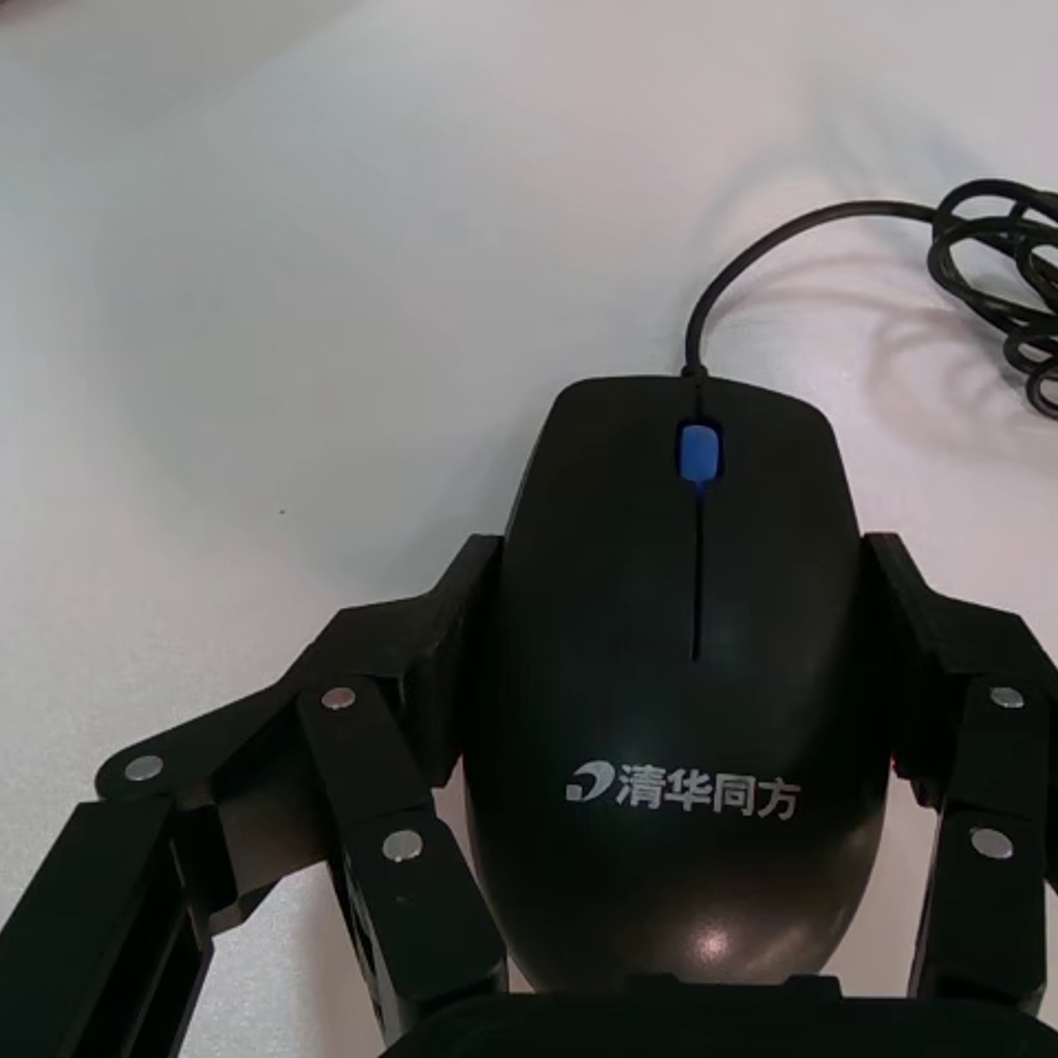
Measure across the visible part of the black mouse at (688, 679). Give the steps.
Actual size: about 5.7 cm
Edge pixels: (482, 688), (883, 672)
Size in the image = sqrt((883 - 482)^2 + (688 - 672)^2) = 401 px
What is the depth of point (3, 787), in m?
0.15
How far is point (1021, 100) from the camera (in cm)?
25.7
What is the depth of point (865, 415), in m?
0.20
